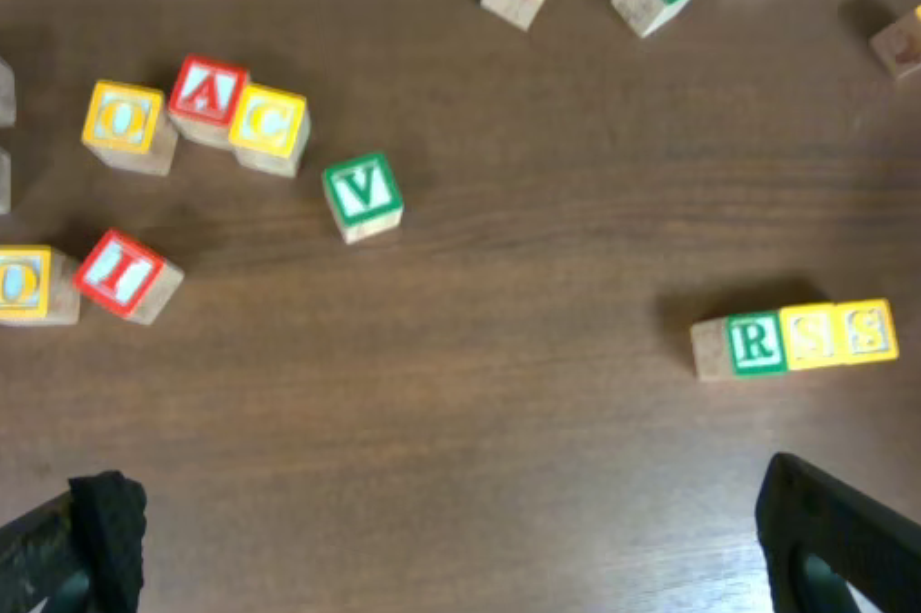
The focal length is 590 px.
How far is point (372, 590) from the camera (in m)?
0.28
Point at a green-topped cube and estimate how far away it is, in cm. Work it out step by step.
Location: (361, 191)
Endpoints: (332, 208), (396, 185)
Size in pixels = √((396 - 332)² + (208 - 185)²) = 68 px
True size ≈ 3.2 cm
Distance = focal length × true size / size in pixels = 590 × 3.2 / 68 = 27.8 cm
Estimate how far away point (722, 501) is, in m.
0.30
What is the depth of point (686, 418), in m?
0.31
